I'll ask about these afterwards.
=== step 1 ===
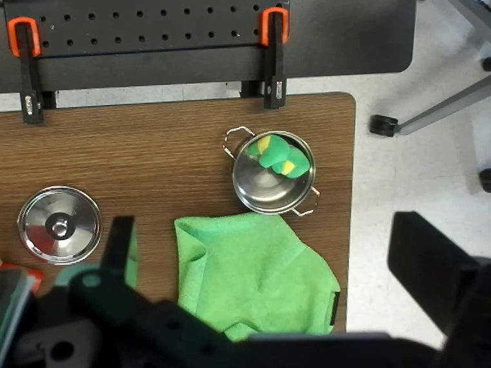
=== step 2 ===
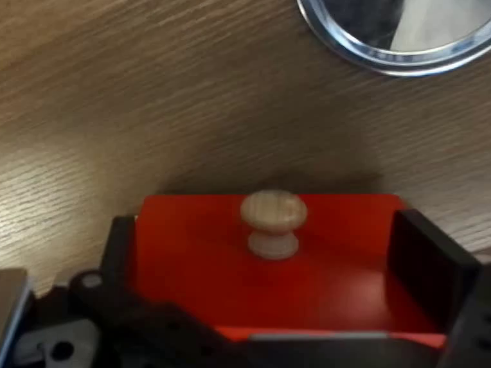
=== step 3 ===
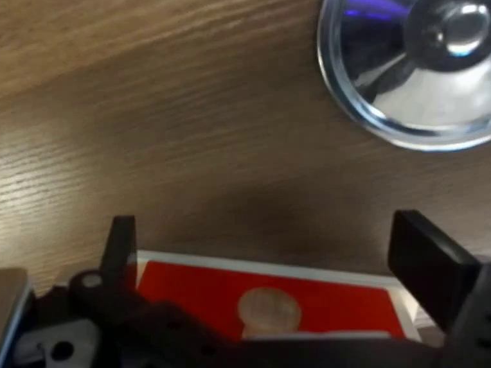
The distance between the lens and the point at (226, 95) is 8.1 inches.
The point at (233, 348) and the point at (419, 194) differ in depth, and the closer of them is the point at (233, 348).
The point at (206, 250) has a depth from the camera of 9.6 inches.
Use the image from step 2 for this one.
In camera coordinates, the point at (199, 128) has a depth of 8.7 inches.
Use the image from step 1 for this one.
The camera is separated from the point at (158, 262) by 22.1 inches.
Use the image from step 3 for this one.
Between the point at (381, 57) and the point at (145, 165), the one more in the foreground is the point at (381, 57).
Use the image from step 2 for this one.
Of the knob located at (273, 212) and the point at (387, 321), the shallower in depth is the point at (387, 321).
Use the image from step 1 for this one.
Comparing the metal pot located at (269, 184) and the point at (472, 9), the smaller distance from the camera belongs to the metal pot located at (269, 184).
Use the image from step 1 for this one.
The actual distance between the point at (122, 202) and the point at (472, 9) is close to 38.5 inches.
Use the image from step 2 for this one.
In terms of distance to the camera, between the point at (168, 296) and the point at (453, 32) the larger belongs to the point at (453, 32).
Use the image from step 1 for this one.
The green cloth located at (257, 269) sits 22.8 inches from the camera.
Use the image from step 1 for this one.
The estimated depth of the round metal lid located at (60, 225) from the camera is 20.1 inches.
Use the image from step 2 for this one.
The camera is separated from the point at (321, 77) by 8.2 inches.
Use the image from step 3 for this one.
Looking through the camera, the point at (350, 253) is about 9.4 inches away.
